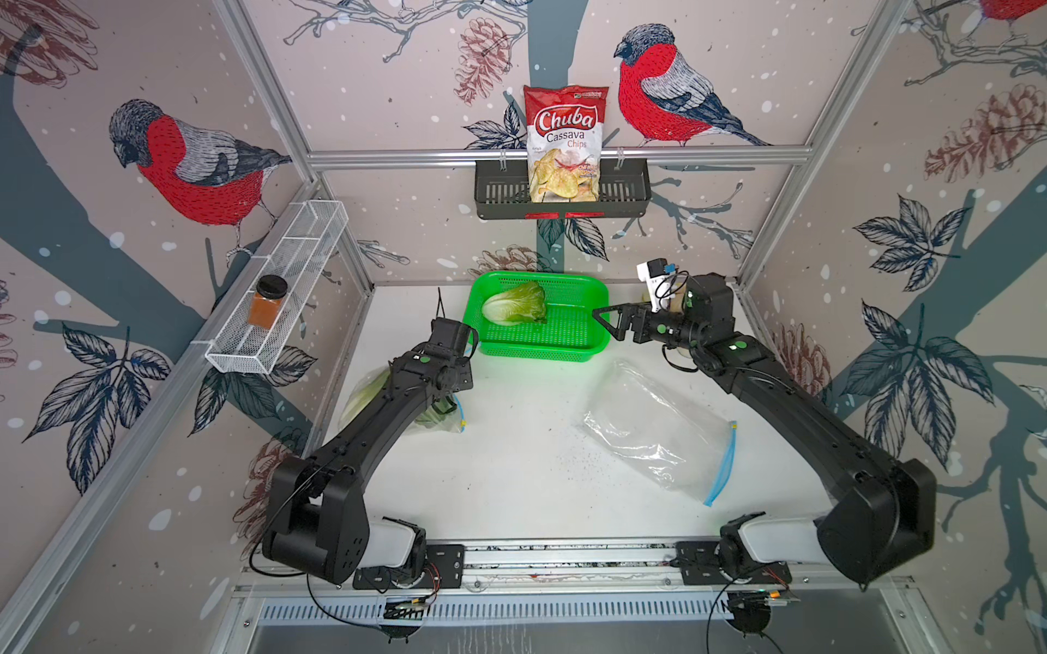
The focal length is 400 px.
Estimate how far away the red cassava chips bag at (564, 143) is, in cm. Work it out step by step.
Endpoints: (526, 143), (602, 143)
True span ≈ 16.8 cm
Span in pixels = 602 - 526 = 76 px
Depth = focal length × true span / span in pixels = 400 × 16.8 / 76 = 88.4 cm
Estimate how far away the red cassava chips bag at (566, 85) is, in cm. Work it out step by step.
Endpoints: (524, 84), (608, 86)
True span ≈ 18.4 cm
Span in pixels = √((608 - 524)² + (86 - 84)²) = 84 px
Depth = focal length × true span / span in pixels = 400 × 18.4 / 84 = 87.6 cm
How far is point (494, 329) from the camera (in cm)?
112.0
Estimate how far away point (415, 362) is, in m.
0.61
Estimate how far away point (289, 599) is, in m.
0.72
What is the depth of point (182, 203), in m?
0.64
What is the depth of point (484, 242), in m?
1.19
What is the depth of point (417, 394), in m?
0.56
